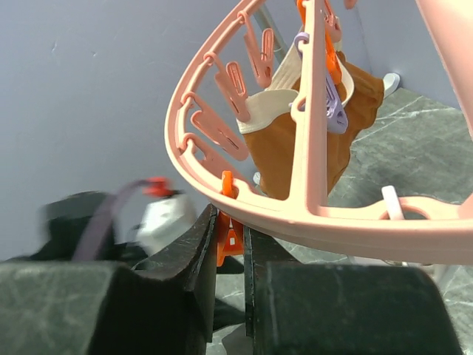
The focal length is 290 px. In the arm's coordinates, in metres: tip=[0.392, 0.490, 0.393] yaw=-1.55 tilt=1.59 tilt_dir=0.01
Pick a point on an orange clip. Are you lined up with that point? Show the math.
Orange clip: pixel (230, 239)
Spot straight below the gripper: (231, 212)
Gap right in the image ≈ 0.000 m
Gap up in the image ≈ -0.015 m
Image right, in the arm's axes = (cos(yaw), sin(yaw)) = (cos(-1.55), sin(-1.55)) = (0.021, -1.000)
Image up, in the arm's axes = (-sin(yaw), cos(yaw)) = (1.000, 0.021)
Move = gap right · image right + gap up · image up = 0.000 · (0.021, -1.000) + (-0.015) · (1.000, 0.021) = (-0.015, 0.000) m
Goal = tip + move = (0.392, 0.490) + (-0.015, 0.000) = (0.377, 0.490) m
Distance to move = √((-0.015)² + 0.000²) = 0.015 m
Lined up (within 0.02 m)? 0.015 < 0.02, so yes
